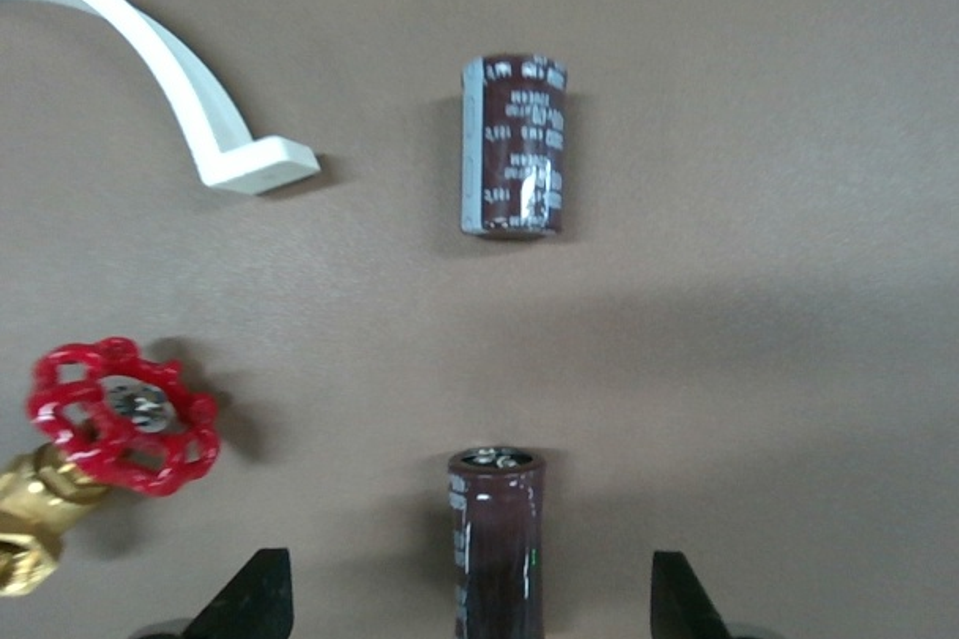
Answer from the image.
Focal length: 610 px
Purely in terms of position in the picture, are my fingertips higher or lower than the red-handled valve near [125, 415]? lower
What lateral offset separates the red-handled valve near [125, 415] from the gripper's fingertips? 9.1 cm to the left
